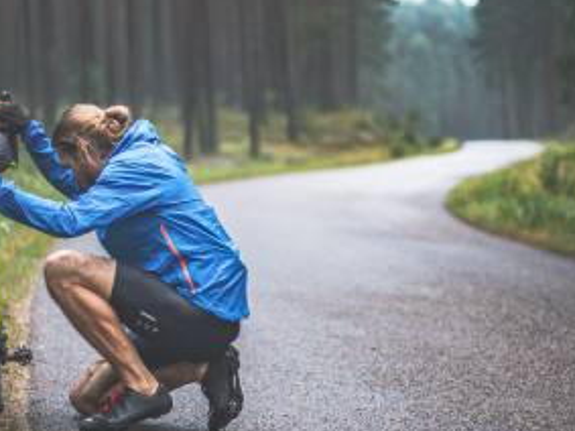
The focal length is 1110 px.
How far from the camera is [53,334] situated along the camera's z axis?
8.55 metres

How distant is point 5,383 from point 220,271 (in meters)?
2.00

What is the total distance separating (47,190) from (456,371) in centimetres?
1274

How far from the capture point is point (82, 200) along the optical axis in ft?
17.1

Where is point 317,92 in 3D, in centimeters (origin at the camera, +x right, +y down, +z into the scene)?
(173, -710, 6459)

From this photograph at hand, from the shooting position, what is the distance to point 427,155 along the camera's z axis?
156ft

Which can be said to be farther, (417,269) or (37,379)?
(417,269)

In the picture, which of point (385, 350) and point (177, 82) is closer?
point (385, 350)

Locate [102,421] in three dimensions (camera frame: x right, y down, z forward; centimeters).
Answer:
(-96, 106, 570)

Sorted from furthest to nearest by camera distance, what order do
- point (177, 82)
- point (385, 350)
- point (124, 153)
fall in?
point (177, 82), point (385, 350), point (124, 153)

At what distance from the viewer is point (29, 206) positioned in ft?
16.4

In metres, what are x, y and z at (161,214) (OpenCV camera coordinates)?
(-0.63, 0.00, 5.52)

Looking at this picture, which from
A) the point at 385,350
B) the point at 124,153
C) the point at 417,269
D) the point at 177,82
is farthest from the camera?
the point at 177,82

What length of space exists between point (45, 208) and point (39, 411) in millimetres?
1651

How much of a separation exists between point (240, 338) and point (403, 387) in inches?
74.7

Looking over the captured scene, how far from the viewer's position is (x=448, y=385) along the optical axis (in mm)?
7073

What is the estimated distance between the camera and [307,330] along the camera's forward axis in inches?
349

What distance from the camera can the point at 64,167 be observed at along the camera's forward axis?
223 inches

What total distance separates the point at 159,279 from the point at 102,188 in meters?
0.60

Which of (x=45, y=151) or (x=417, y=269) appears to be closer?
(x=45, y=151)

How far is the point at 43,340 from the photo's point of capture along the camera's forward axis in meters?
8.29

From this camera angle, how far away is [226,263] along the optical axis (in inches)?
223

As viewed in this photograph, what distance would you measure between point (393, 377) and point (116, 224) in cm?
252
